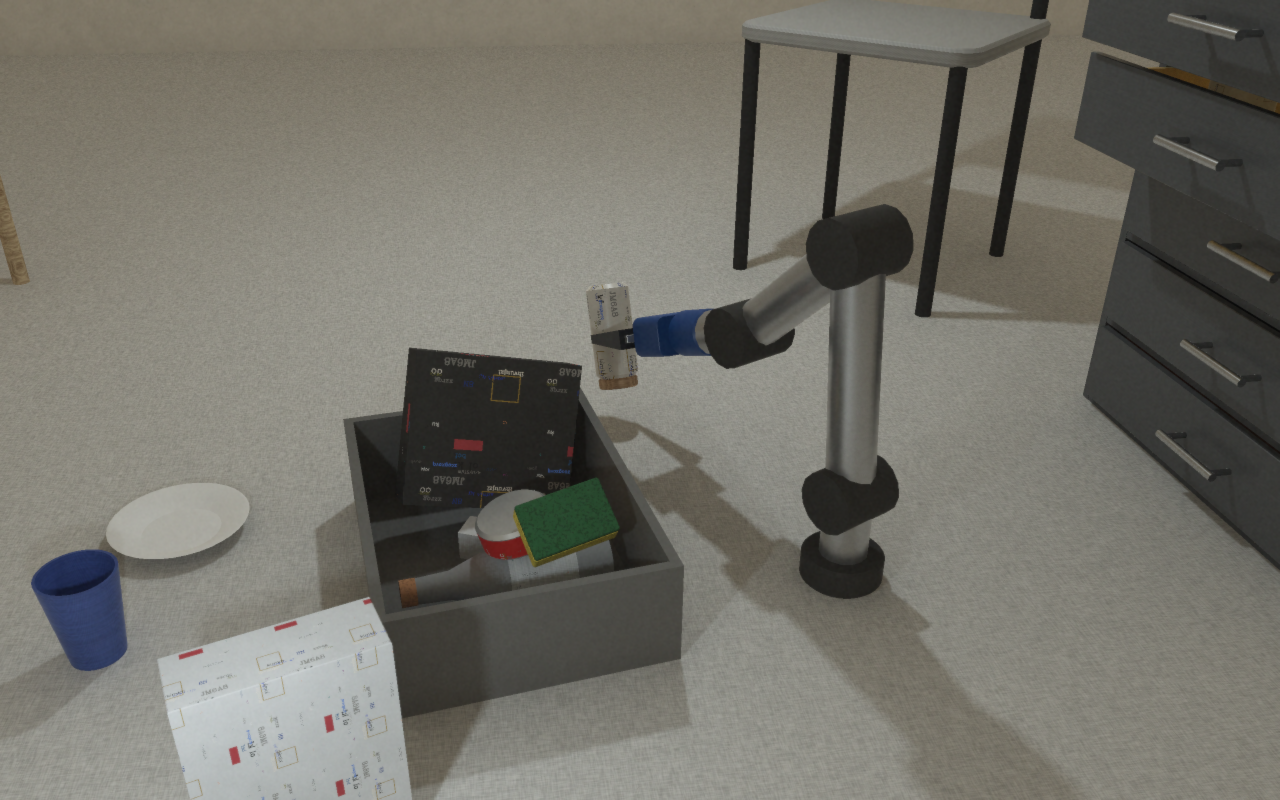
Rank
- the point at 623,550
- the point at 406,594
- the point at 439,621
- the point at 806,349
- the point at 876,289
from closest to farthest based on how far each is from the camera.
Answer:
the point at 439,621 → the point at 876,289 → the point at 406,594 → the point at 623,550 → the point at 806,349

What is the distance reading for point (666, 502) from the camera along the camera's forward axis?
1371 mm

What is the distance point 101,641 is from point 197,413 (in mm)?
548

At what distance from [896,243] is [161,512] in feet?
3.08

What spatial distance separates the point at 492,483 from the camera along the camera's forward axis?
1269 mm

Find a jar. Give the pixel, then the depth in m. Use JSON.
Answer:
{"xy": [604, 320], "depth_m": 1.482}

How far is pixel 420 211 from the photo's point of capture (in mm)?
2391

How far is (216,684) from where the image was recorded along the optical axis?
77.7 cm

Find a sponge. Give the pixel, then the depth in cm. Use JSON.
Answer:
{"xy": [565, 522], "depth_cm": 110.9}

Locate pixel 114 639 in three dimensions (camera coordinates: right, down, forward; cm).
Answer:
(-53.5, 24.4, 108.9)

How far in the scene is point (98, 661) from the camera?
1086 millimetres

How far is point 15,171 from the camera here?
8.636 feet

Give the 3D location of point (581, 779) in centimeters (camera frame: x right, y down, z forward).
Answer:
(-5.3, 34.5, 97.2)

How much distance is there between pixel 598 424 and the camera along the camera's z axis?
51.38 inches

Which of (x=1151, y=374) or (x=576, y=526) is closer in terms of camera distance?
(x=576, y=526)

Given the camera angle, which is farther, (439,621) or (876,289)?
(876,289)

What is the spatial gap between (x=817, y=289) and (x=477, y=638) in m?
0.49

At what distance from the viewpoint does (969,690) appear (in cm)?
107.7

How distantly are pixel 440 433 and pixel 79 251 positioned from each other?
4.320ft
